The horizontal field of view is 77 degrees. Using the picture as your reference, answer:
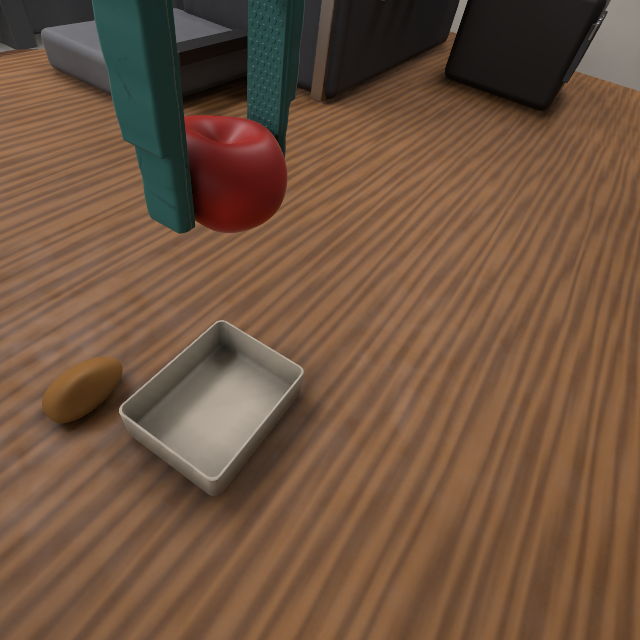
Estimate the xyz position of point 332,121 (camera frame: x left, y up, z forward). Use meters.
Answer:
(-0.033, 0.519, 1.056)

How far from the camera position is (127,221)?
0.677 metres

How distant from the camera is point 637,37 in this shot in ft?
8.937

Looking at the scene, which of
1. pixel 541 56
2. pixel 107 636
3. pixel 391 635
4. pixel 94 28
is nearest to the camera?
pixel 107 636

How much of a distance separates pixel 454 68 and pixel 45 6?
11.673 feet

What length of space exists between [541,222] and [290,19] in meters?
0.832

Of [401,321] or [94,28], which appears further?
[94,28]

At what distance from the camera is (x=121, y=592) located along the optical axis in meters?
0.352

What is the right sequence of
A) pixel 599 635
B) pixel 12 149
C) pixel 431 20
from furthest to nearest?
pixel 431 20 > pixel 12 149 > pixel 599 635

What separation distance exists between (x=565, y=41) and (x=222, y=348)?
4.515 feet

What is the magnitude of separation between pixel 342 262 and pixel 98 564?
513 millimetres

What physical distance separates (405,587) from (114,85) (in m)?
0.447

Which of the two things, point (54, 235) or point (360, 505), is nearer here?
point (360, 505)

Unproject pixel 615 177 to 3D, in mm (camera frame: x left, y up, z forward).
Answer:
(-792, 382, 1082)

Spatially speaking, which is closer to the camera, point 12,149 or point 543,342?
point 543,342

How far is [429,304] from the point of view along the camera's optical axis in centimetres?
65.0

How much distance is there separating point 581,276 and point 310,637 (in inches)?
29.14

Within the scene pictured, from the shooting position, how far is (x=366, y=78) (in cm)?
123.9

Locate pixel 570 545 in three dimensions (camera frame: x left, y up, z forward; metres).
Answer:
(-0.269, -0.242, 0.434)

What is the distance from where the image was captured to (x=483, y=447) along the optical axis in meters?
0.496

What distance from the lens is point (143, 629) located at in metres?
0.338

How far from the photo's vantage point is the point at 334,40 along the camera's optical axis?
1026mm

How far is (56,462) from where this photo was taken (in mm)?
414
